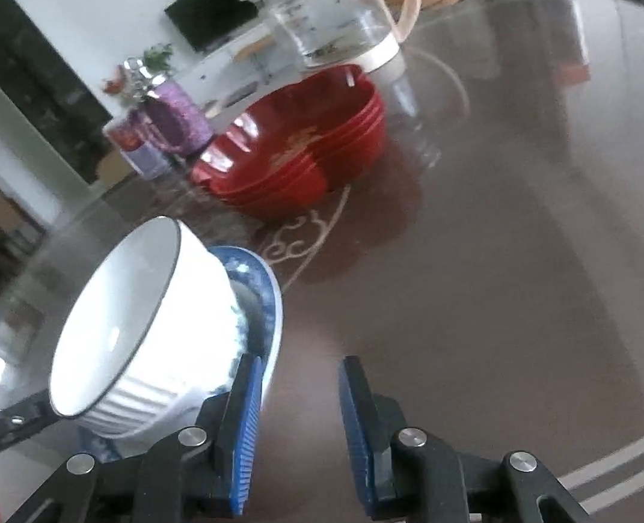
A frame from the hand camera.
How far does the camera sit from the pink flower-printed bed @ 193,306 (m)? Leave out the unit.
No pink flower-printed bed in view
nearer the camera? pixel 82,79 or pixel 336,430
pixel 336,430
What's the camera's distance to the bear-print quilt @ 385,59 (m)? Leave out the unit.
Not in this picture
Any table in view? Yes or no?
Yes
